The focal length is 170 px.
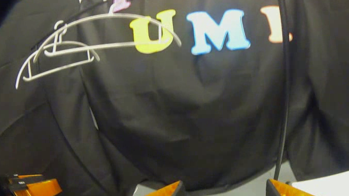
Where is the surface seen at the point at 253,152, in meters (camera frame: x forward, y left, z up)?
(0.981, -0.526, -0.428)

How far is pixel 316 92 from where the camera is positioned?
77.8 cm

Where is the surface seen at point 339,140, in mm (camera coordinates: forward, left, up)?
(557, -923, -271)

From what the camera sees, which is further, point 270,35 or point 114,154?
point 114,154

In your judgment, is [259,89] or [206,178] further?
[206,178]

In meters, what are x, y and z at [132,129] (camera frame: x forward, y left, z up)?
(1.105, 0.298, -0.234)

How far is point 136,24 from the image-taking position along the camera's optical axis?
1.071 meters

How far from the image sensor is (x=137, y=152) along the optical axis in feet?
3.881

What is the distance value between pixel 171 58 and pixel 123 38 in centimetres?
42.7

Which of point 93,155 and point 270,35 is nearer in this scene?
point 270,35

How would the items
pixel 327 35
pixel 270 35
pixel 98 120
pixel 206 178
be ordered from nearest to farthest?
pixel 327 35
pixel 270 35
pixel 206 178
pixel 98 120

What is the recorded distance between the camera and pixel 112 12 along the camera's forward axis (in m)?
1.094

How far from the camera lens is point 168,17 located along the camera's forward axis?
100.5 centimetres

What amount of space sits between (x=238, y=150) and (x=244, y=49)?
0.751 metres

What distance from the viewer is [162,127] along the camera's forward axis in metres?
1.062

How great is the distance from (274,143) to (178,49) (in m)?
0.993

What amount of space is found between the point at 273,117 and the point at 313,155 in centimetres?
46.7

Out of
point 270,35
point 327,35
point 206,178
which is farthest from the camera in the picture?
point 206,178

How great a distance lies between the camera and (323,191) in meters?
0.295

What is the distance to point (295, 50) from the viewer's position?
0.837 meters

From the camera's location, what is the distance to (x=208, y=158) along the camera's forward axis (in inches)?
39.89

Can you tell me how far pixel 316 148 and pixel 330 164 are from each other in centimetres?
18.4

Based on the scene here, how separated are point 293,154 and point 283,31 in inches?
44.42
